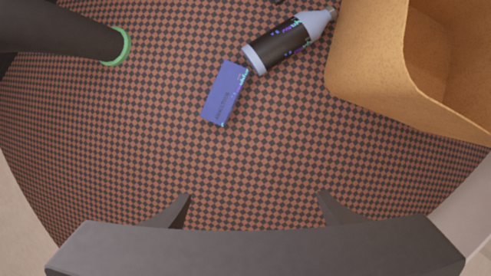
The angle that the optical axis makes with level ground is 81 deg.
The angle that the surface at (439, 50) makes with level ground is 0 deg.
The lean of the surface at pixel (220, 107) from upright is 90 deg.
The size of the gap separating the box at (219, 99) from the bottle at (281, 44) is 0.010 meters.
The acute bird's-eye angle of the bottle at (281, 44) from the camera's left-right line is 34 deg.
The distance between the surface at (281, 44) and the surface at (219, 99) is 0.150 meters.
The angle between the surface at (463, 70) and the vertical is 0 deg.
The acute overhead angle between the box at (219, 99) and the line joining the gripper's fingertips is 64 deg.
